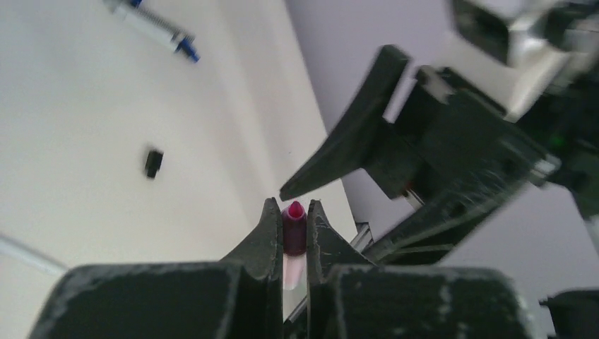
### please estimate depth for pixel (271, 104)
56.7 cm

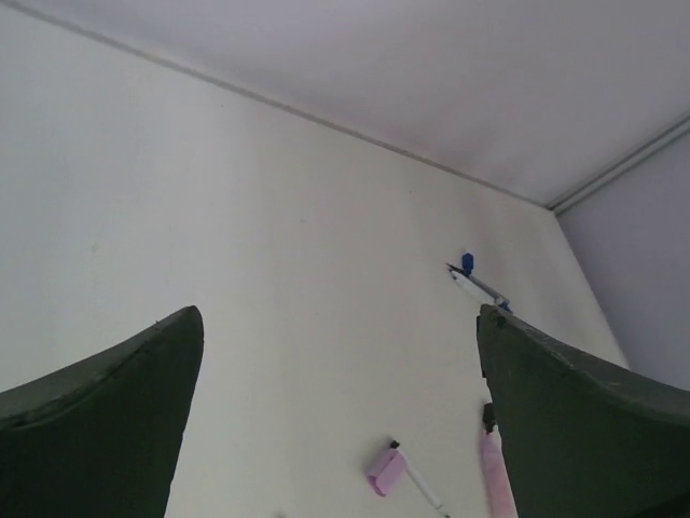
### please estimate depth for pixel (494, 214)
81.5 cm

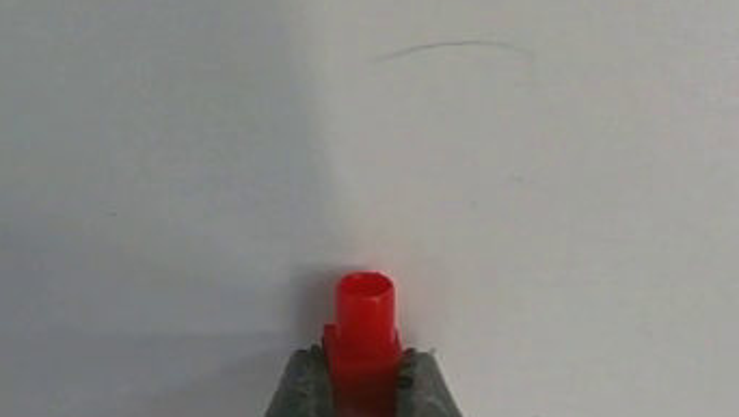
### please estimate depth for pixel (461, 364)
15.2 cm

